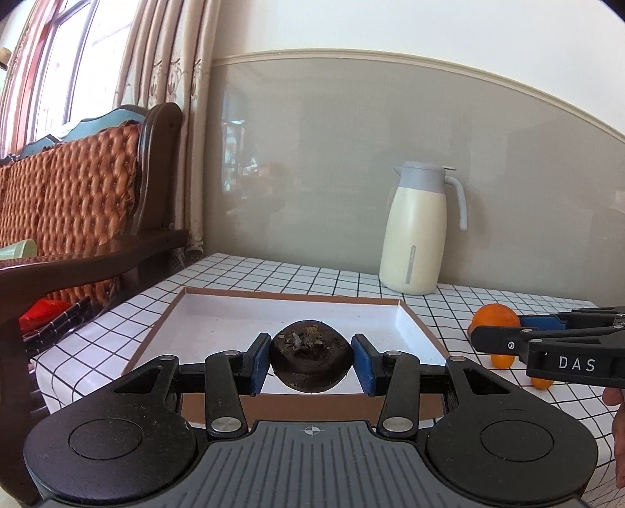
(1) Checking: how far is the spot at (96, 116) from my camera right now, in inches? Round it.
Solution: 25
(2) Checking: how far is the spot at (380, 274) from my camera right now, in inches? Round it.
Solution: 25
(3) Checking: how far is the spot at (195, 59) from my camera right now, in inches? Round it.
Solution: 24
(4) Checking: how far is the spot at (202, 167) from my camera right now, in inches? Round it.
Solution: 28
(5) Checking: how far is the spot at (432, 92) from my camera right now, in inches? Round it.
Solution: 23
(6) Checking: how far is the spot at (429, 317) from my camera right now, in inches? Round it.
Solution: 19
